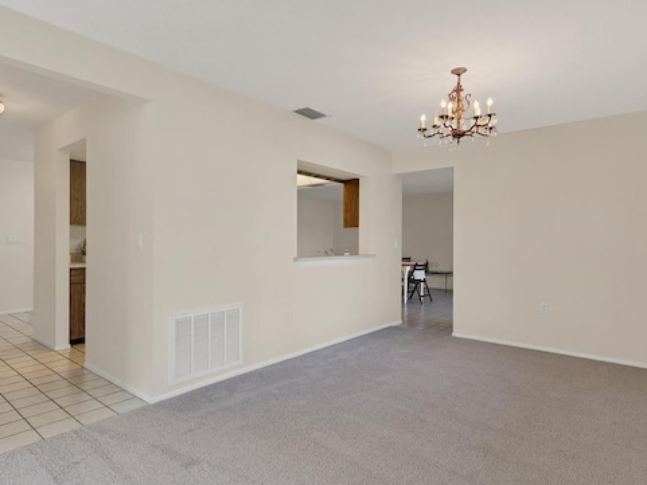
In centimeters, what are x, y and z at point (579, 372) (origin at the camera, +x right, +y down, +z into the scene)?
(238, 121, 378)

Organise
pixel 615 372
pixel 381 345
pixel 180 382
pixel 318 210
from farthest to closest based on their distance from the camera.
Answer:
pixel 318 210 > pixel 381 345 > pixel 615 372 > pixel 180 382

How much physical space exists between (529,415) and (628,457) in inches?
23.8

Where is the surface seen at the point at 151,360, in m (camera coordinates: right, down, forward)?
(-1.29, 0.89, 3.02)

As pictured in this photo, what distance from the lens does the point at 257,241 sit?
12.6 ft

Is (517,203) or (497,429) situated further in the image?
(517,203)

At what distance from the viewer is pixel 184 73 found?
10.4 feet

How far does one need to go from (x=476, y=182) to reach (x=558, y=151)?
0.93 m

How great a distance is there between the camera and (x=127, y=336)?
10.7 ft

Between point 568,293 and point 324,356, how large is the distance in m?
2.71

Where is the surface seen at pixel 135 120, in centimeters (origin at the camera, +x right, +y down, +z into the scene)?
(-147, -96, 315)

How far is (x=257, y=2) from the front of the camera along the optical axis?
2.22 meters

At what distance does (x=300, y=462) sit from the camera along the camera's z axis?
2185mm

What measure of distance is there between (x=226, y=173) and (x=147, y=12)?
1405mm

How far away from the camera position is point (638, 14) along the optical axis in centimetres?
230

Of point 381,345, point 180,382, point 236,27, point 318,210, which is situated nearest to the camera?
point 236,27

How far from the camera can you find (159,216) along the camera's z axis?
3.03 meters

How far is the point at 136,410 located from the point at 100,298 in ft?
3.89

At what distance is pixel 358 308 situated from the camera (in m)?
5.17

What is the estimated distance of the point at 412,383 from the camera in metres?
3.43

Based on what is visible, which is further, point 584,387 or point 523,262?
point 523,262

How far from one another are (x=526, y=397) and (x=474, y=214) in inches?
97.0
